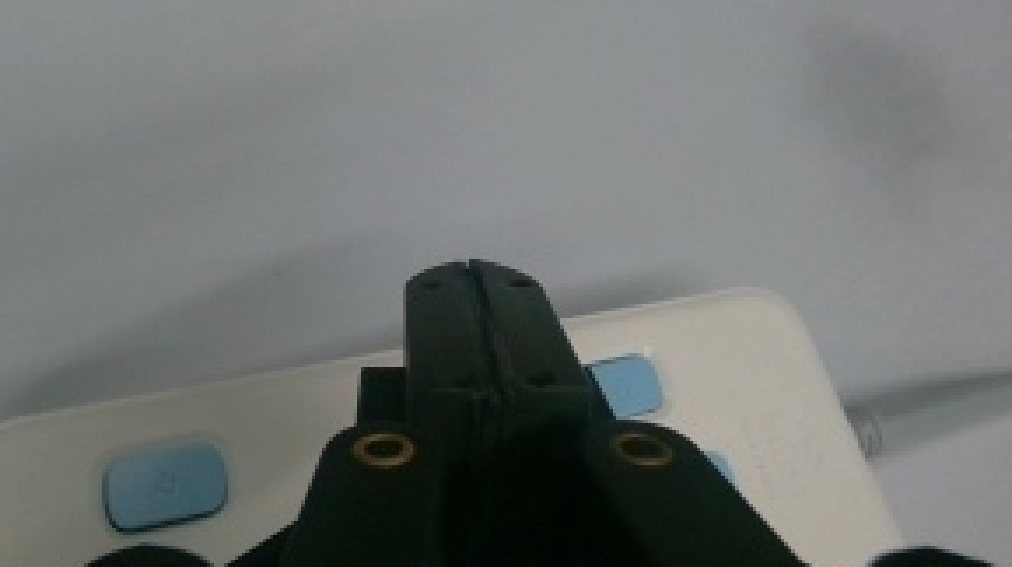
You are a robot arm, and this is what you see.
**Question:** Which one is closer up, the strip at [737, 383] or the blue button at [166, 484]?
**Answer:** The blue button

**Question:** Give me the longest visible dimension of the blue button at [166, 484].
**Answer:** 0.019 m

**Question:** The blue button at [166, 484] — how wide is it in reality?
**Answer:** 0.012 m

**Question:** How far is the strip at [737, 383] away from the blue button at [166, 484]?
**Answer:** 0.110 m

